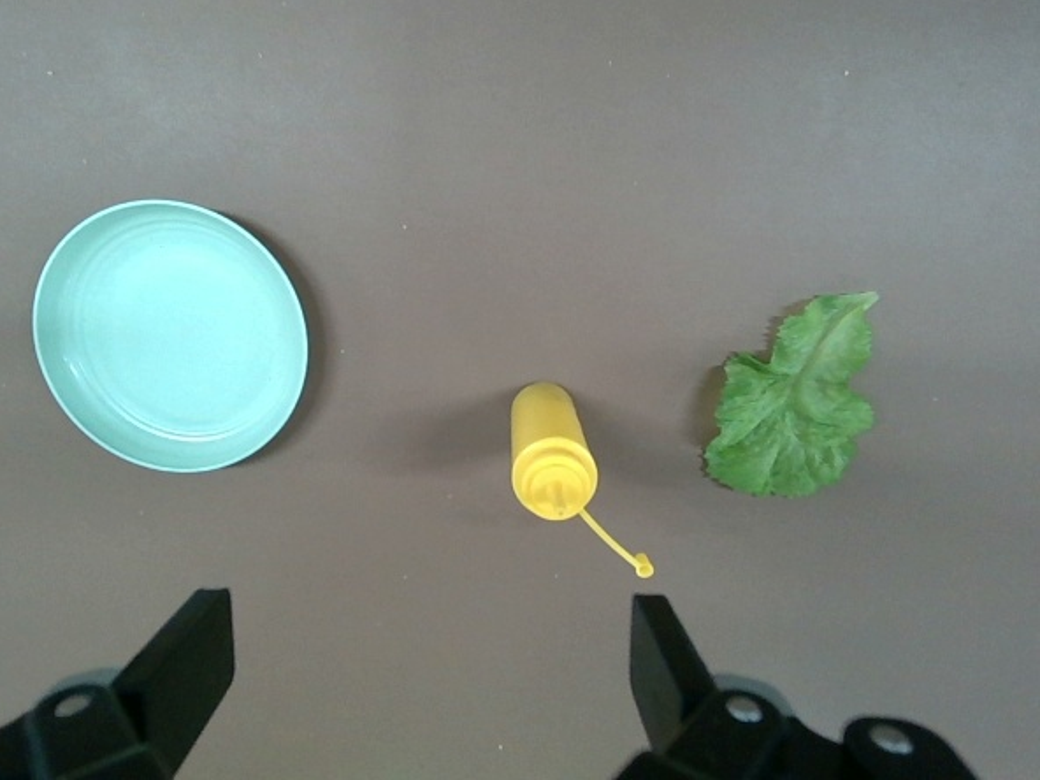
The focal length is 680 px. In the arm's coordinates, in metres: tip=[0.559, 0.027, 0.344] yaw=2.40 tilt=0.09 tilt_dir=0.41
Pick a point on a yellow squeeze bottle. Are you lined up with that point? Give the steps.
Yellow squeeze bottle: pixel (554, 464)
Going straight down, the gripper lands at: (479, 350)
Gap right in the picture ≈ 0.044 m
Gap up in the picture ≈ -0.036 m
Picture right, in the arm's axes = (cos(yaw), sin(yaw)) = (cos(2.40), sin(2.40)) = (-0.737, 0.675)
Picture up, in the arm's axes = (-sin(yaw), cos(yaw)) = (-0.675, -0.737)
Move = gap right * picture right + gap up * picture up = 0.044 * (-0.737, 0.675) + (-0.036) * (-0.675, -0.737) = (-0.008, 0.056) m
Goal = tip + move = (0.559, 0.027) + (-0.008, 0.056) = (0.551, 0.083) m
Distance to move = sqrt((-0.008)^2 + 0.056^2) = 0.057 m
Lined up (within 0.02 m)? 0.057 >= 0.02, so no
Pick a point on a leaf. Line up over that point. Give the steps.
Leaf: pixel (791, 418)
Going straight down, the gripper lands at: (479, 350)
Gap right in the picture ≈ 0.230 m
Gap up in the picture ≈ -0.053 m
Picture right, in the arm's axes = (cos(yaw), sin(yaw)) = (cos(2.40), sin(2.40)) = (-0.737, 0.675)
Picture up, in the arm's axes = (-sin(yaw), cos(yaw)) = (-0.675, -0.737)
Move = gap right * picture right + gap up * picture up = 0.230 * (-0.737, 0.675) + (-0.053) * (-0.675, -0.737) = (-0.134, 0.194) m
Goal = tip + move = (0.559, 0.027) + (-0.134, 0.194) = (0.425, 0.221) m
Distance to move = sqrt((-0.134)^2 + 0.194^2) = 0.236 m
Already lined up (within 0.02 m)? 0.236 >= 0.02, so no
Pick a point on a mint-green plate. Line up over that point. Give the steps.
Mint-green plate: pixel (171, 322)
Going straight down, the gripper lands at: (479, 350)
Gap right in the picture ≈ -0.227 m
Gap up in the picture ≈ 0.026 m
Picture right, in the arm's axes = (cos(yaw), sin(yaw)) = (cos(2.40), sin(2.40)) = (-0.737, 0.675)
Picture up, in the arm's axes = (-sin(yaw), cos(yaw)) = (-0.675, -0.737)
Move = gap right * picture right + gap up * picture up = -0.227 * (-0.737, 0.675) + 0.026 * (-0.675, -0.737) = (0.150, -0.172) m
Goal = tip + move = (0.559, 0.027) + (0.150, -0.172) = (0.709, -0.145) m
Distance to move = sqrt(0.150^2 + (-0.172)^2) = 0.228 m
Already lined up (within 0.02 m)? 0.228 >= 0.02, so no
